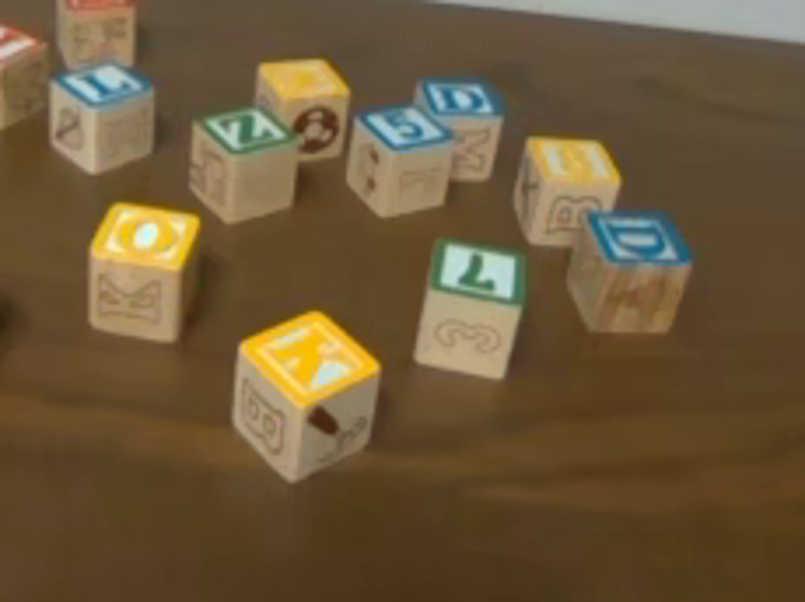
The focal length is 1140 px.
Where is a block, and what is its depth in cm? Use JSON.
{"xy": [306, 376], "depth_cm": 31.2}
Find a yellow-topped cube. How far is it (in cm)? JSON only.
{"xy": [145, 267], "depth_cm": 35.0}
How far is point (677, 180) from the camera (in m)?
0.48
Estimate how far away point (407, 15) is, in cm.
60.0
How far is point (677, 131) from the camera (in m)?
0.52
